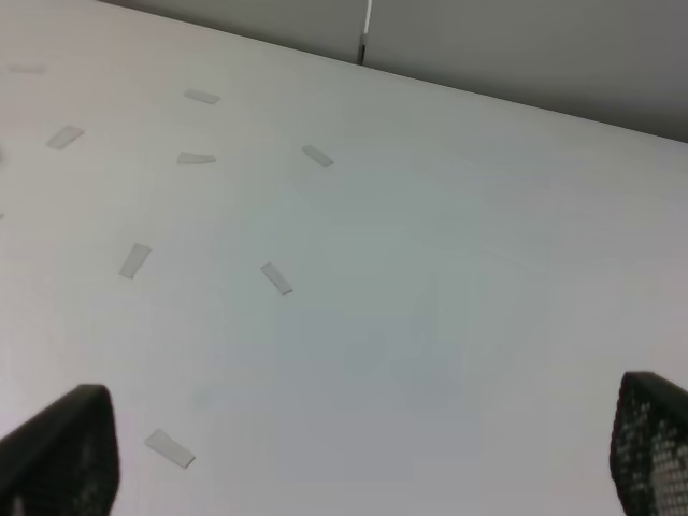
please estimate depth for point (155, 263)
approx. 0.459 meters
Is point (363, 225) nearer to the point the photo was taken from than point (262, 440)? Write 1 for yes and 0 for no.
0
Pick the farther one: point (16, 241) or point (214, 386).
point (16, 241)
